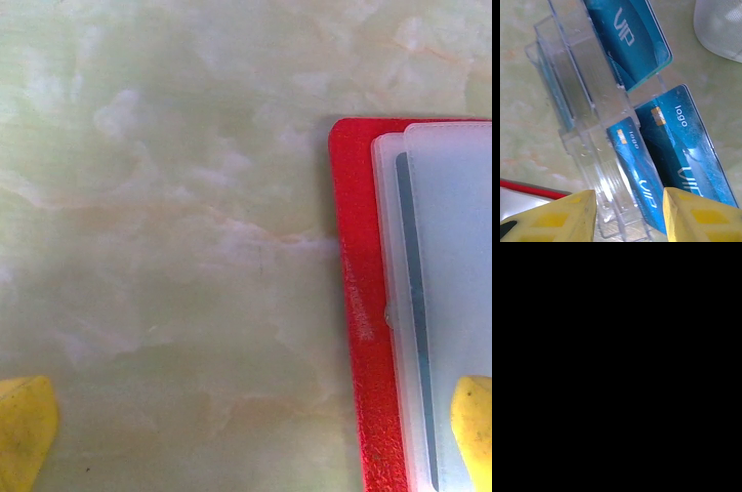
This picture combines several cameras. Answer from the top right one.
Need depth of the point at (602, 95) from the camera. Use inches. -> 8.4 inches
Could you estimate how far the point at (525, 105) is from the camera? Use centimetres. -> 22.4 centimetres
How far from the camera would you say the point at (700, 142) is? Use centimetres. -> 10.3 centimetres
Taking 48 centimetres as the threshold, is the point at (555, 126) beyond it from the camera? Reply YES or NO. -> NO
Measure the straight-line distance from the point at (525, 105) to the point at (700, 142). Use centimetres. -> 19.6 centimetres
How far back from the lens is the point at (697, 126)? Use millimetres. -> 102 millimetres
